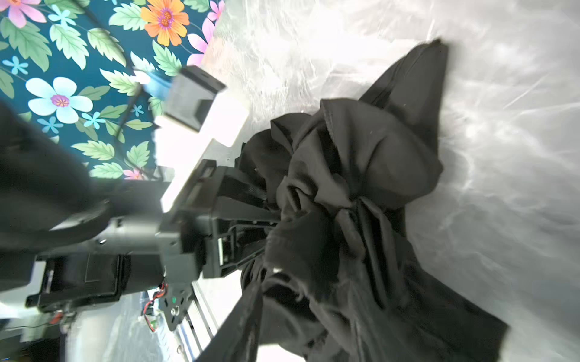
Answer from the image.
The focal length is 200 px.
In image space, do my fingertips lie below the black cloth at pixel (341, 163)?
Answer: Yes.
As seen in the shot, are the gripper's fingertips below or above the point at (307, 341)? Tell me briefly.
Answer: In the shot, the gripper's fingertips are above the point at (307, 341).
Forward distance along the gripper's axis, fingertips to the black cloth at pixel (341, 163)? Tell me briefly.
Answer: Still 7.6 centimeters.
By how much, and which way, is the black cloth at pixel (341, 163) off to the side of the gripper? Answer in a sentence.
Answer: My estimate is 3.0 centimeters to the right.
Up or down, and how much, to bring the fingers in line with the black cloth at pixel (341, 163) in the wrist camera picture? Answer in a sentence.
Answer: It's 2.7 centimeters up.
